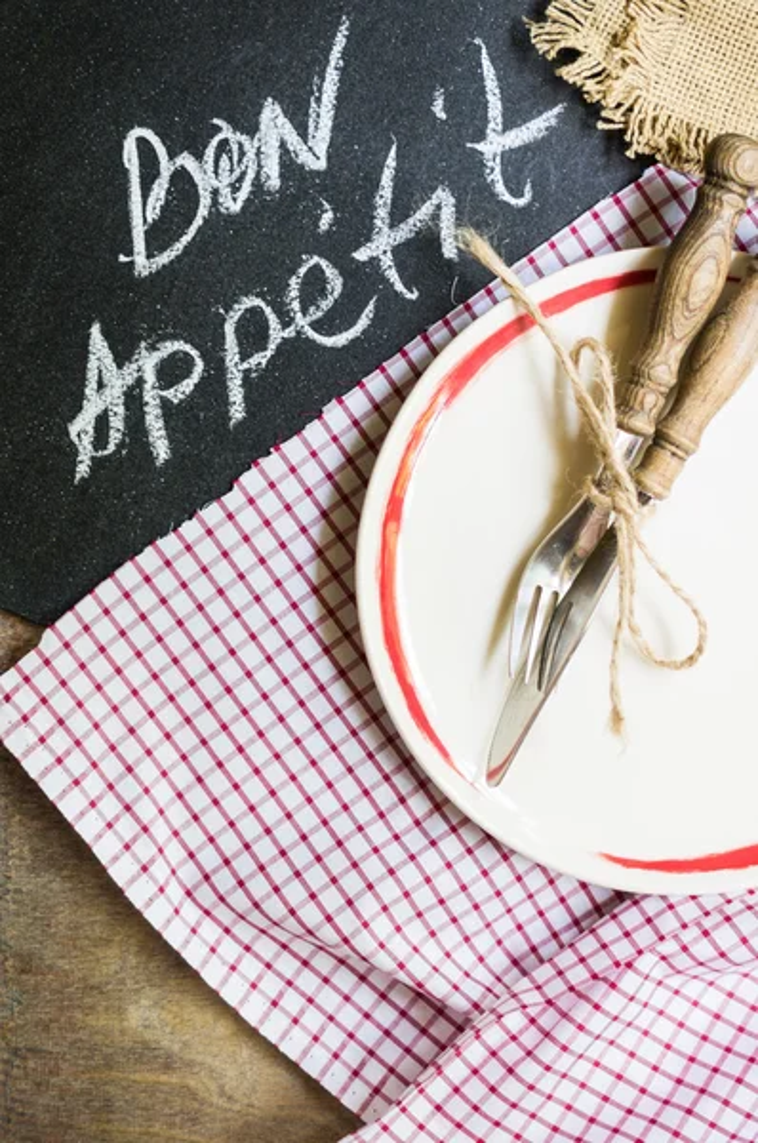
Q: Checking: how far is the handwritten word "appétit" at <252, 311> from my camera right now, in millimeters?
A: I'd say 619 millimeters.
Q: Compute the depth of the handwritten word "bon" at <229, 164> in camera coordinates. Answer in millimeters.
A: Looks like 616 millimeters.
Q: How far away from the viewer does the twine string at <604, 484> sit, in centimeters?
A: It's 57.2 centimeters away.
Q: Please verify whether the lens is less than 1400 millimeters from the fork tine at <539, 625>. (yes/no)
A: yes
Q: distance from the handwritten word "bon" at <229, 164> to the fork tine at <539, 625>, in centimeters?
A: Around 18.8 centimeters.
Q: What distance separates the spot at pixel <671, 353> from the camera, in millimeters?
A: Approximately 565 millimeters.
